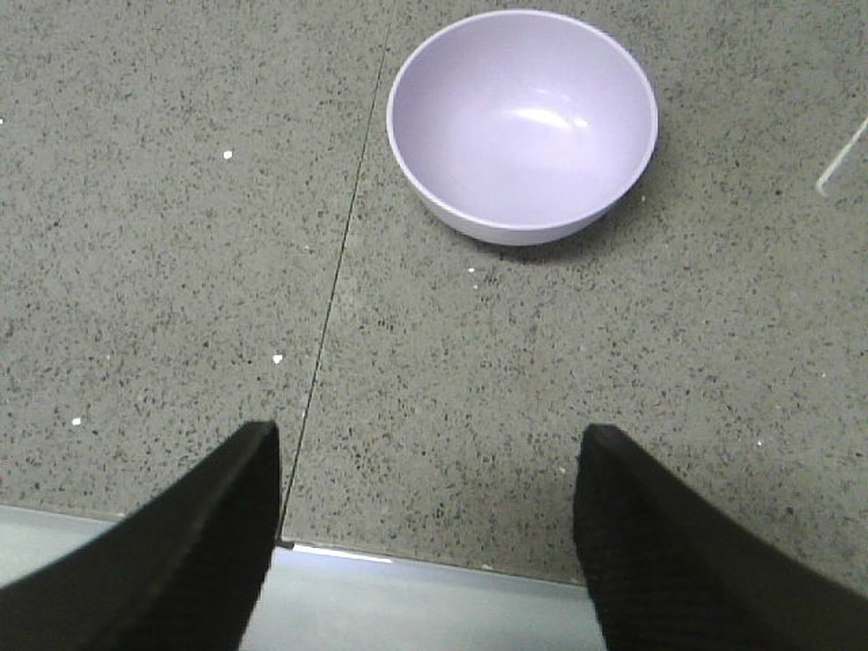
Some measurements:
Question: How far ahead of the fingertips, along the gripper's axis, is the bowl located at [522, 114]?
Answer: 0.29 meters forward.

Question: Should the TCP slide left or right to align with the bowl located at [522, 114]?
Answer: Right, as far as I can tell.

